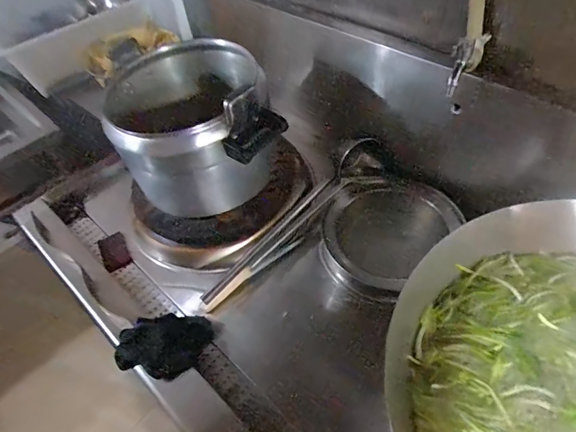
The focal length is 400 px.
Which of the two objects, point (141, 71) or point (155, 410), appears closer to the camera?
point (141, 71)

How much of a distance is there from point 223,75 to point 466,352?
708 millimetres

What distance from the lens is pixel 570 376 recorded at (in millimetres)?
537

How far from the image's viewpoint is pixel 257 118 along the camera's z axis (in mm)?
769

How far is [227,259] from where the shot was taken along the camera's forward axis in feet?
2.859

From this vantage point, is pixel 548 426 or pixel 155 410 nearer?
pixel 548 426

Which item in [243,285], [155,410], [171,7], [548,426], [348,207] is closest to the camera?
[548,426]

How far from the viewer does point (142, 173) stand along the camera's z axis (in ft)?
2.815

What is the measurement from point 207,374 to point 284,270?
27.1 centimetres

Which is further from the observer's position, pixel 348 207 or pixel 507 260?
pixel 348 207

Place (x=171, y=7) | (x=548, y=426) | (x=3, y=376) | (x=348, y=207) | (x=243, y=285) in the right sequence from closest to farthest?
(x=548, y=426) → (x=243, y=285) → (x=348, y=207) → (x=3, y=376) → (x=171, y=7)

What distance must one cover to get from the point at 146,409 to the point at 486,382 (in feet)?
3.961

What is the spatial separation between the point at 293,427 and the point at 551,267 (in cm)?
52.5

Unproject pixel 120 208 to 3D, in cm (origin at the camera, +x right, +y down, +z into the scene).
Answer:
(-46.3, -2.2, 111.4)

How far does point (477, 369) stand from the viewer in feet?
1.807

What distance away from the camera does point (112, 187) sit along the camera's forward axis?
105.2 centimetres

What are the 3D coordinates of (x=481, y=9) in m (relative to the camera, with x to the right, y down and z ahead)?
(0.343, -0.366, 0.714)

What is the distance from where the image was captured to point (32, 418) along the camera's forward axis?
1.286 m

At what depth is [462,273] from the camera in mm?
646

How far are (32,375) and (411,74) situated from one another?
1412 mm

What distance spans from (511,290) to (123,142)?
793 mm

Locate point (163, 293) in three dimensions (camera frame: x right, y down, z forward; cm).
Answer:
(-27.0, 16.8, 87.2)

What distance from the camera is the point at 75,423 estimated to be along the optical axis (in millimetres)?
1327
